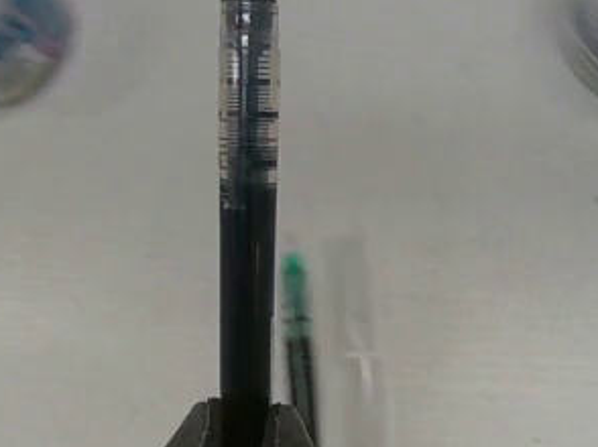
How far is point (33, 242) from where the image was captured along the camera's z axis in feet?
1.032

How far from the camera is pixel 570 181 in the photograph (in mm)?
273

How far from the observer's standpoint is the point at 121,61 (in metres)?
0.328

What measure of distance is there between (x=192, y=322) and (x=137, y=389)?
1.26 inches

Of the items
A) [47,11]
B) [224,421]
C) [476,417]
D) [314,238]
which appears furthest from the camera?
[47,11]

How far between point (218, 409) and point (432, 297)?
0.490 ft

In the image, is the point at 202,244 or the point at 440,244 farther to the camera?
the point at 202,244

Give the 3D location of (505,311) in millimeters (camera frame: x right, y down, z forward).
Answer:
(69, 30, 265)

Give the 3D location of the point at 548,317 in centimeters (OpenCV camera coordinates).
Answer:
(8.2, 3.1, 26.2)

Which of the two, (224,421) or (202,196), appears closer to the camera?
(224,421)

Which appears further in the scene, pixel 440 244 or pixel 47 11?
pixel 47 11

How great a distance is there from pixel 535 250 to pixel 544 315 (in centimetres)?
2.2

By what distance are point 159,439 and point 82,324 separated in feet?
0.180

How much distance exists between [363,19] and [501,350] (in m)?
0.133

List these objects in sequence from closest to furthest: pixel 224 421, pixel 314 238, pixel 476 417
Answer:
1. pixel 224 421
2. pixel 476 417
3. pixel 314 238

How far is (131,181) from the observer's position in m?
0.312

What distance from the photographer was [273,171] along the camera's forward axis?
0.135 meters

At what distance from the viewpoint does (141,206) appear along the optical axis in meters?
0.308

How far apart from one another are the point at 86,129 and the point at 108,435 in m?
0.122

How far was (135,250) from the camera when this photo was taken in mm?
303

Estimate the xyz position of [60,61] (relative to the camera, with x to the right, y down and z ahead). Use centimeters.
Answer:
(-9.7, -6.5, 33.2)

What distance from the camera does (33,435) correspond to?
0.956 ft

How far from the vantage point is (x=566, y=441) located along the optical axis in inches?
9.80
